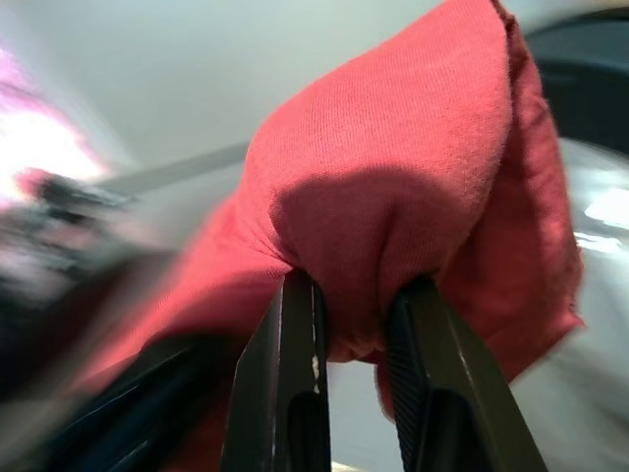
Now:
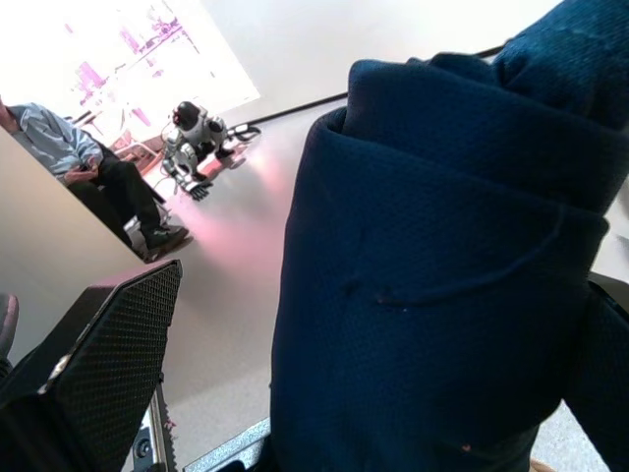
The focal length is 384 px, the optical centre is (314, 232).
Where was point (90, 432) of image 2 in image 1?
on the gripper
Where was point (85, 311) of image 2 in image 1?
on the gripper
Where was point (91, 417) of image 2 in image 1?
on the gripper
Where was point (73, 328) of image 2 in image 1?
on the gripper
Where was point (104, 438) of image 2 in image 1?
on the gripper
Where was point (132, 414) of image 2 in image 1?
on the gripper
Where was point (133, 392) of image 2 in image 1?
on the gripper
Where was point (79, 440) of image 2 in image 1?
on the gripper
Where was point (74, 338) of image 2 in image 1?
on the gripper
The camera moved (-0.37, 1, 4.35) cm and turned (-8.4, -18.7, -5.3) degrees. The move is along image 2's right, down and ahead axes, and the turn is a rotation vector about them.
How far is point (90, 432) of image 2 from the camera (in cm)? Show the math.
Match in image 1: it moves with the camera, so can't triangulate
Estimated depth ≈ 6.4 cm
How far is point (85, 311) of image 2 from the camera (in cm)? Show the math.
Match in image 1: it moves with the camera, so can't triangulate
Estimated depth ≈ 7.3 cm
